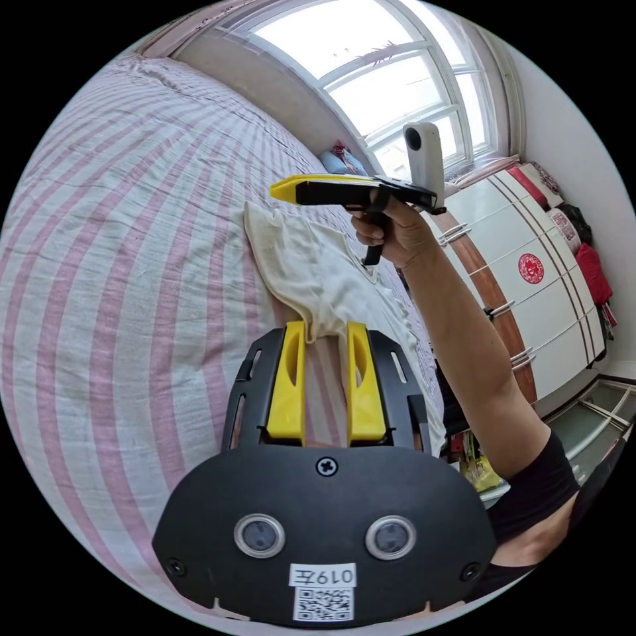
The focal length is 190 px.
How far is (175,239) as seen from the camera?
106mm

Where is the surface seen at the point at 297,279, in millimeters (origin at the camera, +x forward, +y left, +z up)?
(214, 28, 50)

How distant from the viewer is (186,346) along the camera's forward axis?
0.092 metres

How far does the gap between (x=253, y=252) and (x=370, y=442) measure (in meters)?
0.184

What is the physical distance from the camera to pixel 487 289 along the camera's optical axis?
4.191 ft

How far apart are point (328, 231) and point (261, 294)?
263mm

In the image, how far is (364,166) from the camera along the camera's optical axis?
1.326 meters

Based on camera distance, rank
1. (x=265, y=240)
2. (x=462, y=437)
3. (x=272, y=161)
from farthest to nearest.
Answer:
(x=462, y=437) > (x=272, y=161) > (x=265, y=240)

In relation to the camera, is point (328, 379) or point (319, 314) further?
point (319, 314)

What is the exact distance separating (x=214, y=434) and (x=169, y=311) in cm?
7.7

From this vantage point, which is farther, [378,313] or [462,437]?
[462,437]

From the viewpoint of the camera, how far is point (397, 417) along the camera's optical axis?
6.5 centimetres

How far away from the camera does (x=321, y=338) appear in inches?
8.22

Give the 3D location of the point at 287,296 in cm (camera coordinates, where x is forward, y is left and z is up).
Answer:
(18.6, 3.4, 2.7)

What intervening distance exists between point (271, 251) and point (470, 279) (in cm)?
189.2

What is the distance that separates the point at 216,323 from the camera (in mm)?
116

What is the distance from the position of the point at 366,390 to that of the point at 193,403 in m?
0.091

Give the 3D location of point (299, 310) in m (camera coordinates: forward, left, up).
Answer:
(0.189, 0.023, 0.013)

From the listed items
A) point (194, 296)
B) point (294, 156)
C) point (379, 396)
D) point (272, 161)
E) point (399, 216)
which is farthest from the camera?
point (294, 156)

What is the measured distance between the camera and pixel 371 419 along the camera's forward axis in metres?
0.065

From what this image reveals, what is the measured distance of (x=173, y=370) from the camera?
8.1 cm

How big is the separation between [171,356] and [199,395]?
2.7 cm

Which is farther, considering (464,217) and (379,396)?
(464,217)
